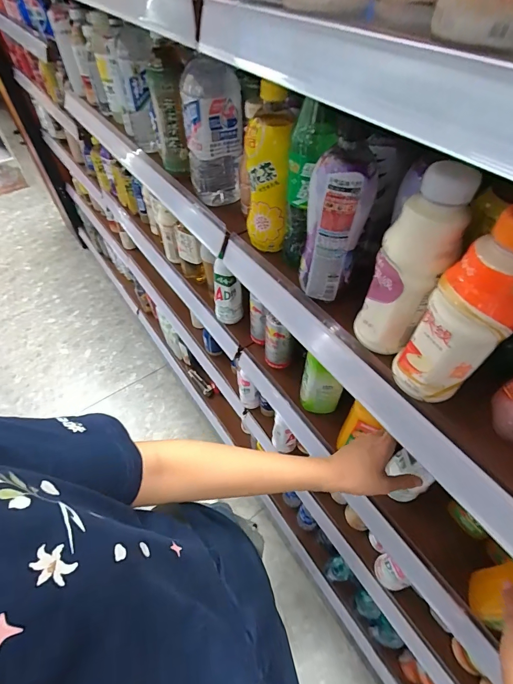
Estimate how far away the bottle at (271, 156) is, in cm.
44.7
